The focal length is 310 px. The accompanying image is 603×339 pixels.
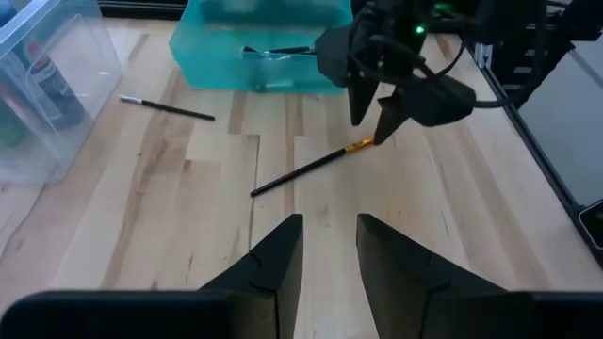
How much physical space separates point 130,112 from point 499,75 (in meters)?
0.71

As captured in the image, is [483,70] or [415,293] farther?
[483,70]

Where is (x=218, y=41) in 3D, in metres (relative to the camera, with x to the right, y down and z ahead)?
(-0.146, -0.223, 0.517)

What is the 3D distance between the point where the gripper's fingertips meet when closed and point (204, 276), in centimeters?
21.8

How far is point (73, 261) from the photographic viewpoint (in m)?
0.28

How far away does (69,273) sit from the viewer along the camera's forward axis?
0.28 metres

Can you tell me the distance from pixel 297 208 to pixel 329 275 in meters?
0.08

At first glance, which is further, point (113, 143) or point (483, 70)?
point (483, 70)

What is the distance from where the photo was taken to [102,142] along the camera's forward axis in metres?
0.37

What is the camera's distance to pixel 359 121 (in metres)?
0.39

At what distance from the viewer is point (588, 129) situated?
1746mm

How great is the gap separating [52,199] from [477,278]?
0.40 meters

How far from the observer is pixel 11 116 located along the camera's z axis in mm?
267

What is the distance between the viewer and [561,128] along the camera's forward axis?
1734 millimetres

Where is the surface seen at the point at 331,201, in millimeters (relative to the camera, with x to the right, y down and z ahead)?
(30, 33, 343)

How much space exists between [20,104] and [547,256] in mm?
534

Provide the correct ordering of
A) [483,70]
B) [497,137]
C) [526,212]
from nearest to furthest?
[526,212], [497,137], [483,70]

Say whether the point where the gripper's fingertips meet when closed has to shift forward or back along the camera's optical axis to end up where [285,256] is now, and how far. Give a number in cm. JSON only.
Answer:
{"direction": "back", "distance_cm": 3.7}

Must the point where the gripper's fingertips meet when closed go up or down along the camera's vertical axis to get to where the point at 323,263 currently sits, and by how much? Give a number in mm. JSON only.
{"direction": "down", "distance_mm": 70}

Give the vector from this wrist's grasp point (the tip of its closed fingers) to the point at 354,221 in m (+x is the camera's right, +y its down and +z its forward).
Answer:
(0.045, 0.034, 0.220)

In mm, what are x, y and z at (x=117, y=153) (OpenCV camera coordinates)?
(-225, -22, 364)

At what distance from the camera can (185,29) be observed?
0.44m

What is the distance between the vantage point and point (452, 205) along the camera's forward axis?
1.147 feet

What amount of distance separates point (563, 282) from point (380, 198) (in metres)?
0.20

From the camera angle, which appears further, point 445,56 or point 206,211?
point 445,56

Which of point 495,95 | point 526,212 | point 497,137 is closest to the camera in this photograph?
point 526,212

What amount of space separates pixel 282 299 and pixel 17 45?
34.2 cm
